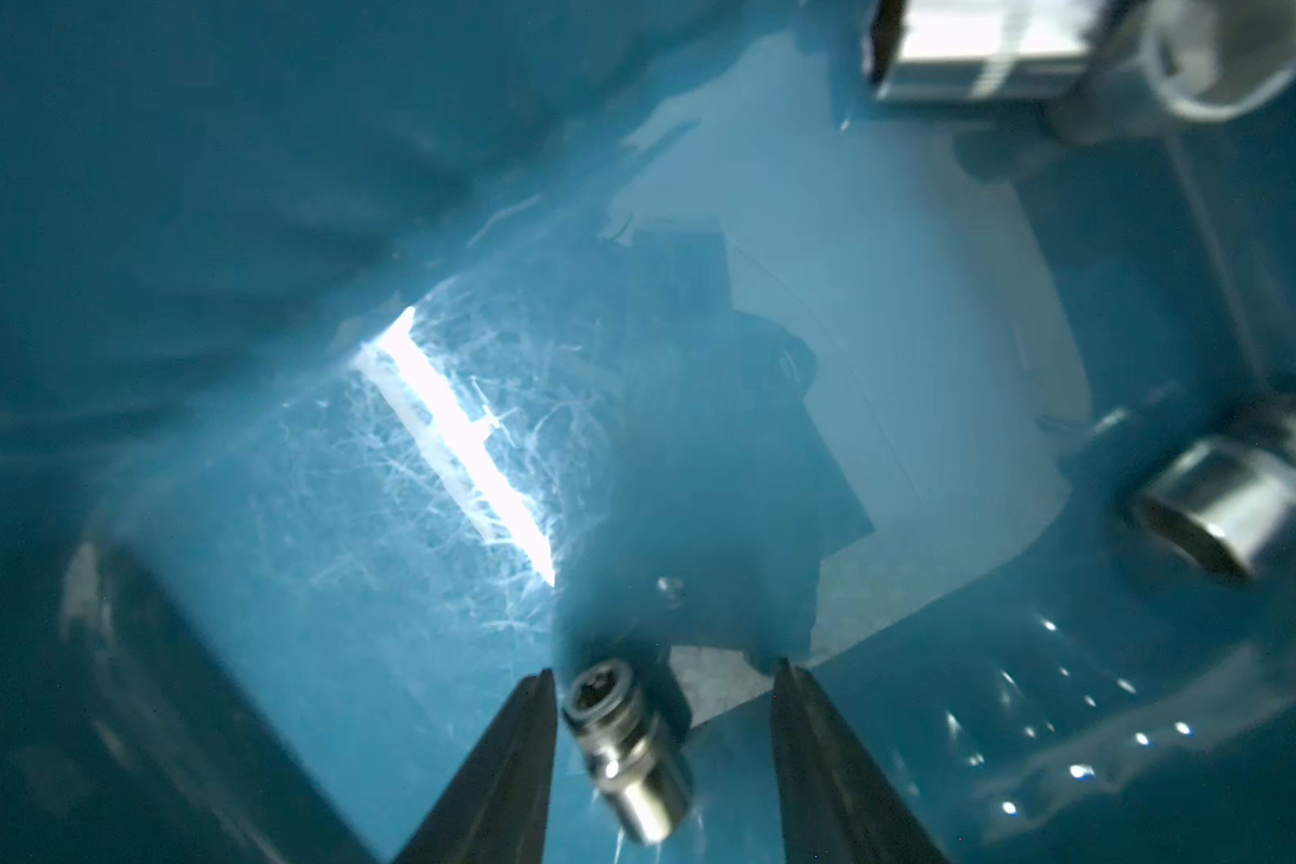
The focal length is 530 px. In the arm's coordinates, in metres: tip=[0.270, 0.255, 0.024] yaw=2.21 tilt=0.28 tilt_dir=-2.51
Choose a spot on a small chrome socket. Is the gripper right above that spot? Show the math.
Small chrome socket: at (625, 748)
Where the gripper would land: (660, 662)
Gap right in the image ≈ -0.006 m
Gap up in the image ≈ -0.008 m
Image right, in the arm's axes = (cos(yaw), sin(yaw)) = (cos(2.21), sin(2.21)) = (-0.597, 0.803)
Image up, in the arm's axes = (-sin(yaw), cos(yaw)) = (-0.803, -0.597)
Move = gap right × image right + gap up × image up = -0.006 × (-0.597, 0.803) + (-0.008) × (-0.803, -0.597) = (0.010, 0.000) m
New position = tip + move = (0.270, 0.255) + (0.010, 0.000) = (0.280, 0.255) m
Length of the move = √(0.010² + 0.000²) = 0.010 m
Lined up (within 0.02 m)? 0.010 < 0.02, so yes
